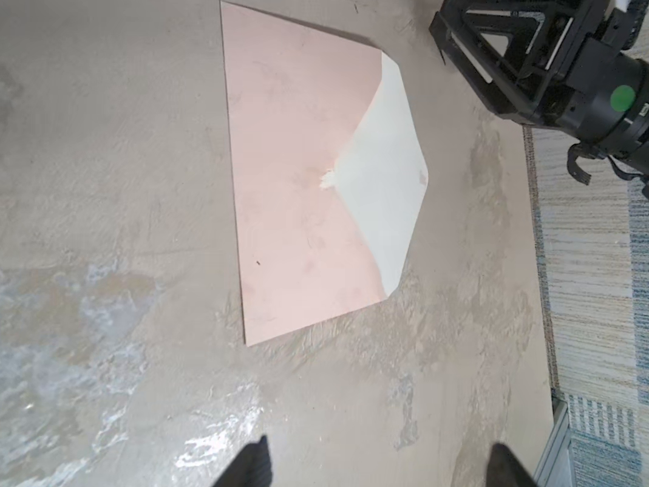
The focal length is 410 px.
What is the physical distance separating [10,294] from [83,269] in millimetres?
23

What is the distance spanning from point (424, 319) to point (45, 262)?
0.258 meters

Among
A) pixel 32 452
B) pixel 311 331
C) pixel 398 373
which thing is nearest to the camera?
pixel 32 452

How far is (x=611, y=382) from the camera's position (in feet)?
1.840

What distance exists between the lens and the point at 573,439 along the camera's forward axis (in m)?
0.640

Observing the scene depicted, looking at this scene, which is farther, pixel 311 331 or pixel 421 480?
pixel 421 480

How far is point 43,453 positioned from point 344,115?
0.691 ft

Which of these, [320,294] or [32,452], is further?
[320,294]

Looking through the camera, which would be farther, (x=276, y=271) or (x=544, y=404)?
(x=544, y=404)

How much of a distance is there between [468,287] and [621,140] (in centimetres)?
18.3

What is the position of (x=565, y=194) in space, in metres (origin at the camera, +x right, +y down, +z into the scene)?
(0.332, -0.064, 0.522)

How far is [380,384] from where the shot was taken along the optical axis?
297mm

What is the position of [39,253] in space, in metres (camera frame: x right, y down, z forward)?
(-0.102, 0.003, 0.163)

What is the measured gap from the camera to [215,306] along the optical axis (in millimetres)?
209

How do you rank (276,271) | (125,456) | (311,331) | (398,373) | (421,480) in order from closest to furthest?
(125,456) < (276,271) < (311,331) < (398,373) < (421,480)

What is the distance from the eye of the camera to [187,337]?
0.200 meters

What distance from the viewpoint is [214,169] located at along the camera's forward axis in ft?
0.678

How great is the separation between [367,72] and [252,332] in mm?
174

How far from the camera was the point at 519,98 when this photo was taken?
9.06 inches

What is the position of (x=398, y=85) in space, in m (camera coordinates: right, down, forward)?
(0.056, -0.111, 0.298)

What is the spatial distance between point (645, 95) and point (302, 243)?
233 millimetres

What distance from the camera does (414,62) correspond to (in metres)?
0.316

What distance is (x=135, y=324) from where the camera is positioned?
18.6 cm
